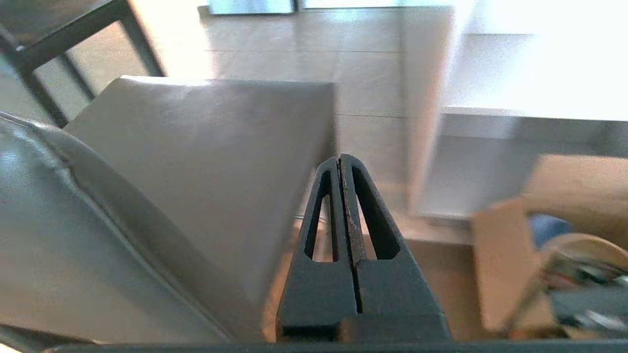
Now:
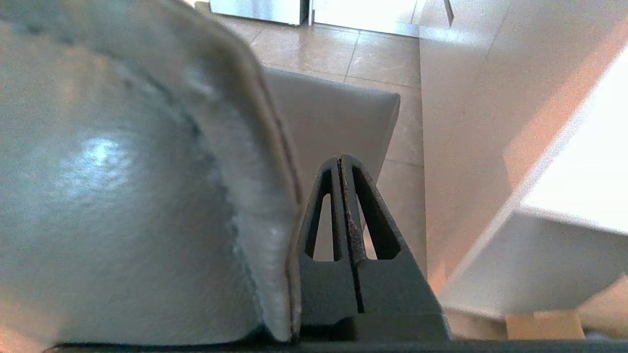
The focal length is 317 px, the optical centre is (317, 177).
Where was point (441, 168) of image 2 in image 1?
[415, 110]
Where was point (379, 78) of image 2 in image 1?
[368, 49]
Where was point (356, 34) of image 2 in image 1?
[346, 13]
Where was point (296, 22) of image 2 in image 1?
[289, 11]
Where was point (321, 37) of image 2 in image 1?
[312, 20]
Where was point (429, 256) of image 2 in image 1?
[410, 182]
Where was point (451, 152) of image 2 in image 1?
[419, 93]
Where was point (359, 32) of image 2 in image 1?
[348, 10]
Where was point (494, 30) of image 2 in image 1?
out of view
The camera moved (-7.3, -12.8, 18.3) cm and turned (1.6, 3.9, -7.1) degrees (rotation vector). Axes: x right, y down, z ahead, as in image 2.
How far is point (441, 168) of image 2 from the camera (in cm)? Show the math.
Same point in image 1: (415, 110)
Lens distortion: small
Corrected for the turn = (415, 110) rotated by (-1.6, -3.9, 7.1) degrees = (398, 131)
Parallax in x = 398 - 441 = -43 px
Pixels from centre = 398 - 317 = 81 px
Depth = (focal length * move right - pixels from centre * move ahead) / parallax = (317 * (-7.3) - 81 * 18.3) / (-43) = (-2314.1 - 1482.3) / (-43) = -3796.4 / (-43) = 88.3 cm
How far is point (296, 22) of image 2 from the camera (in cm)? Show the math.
Same point in image 1: (289, 11)
Lens distortion: small
Corrected for the turn = (289, 11) rotated by (-1.6, -3.9, 7.1) degrees = (288, 18)
Parallax in x = 288 - 296 = -8 px, too small to triangulate
Depth ~ 201.3 cm
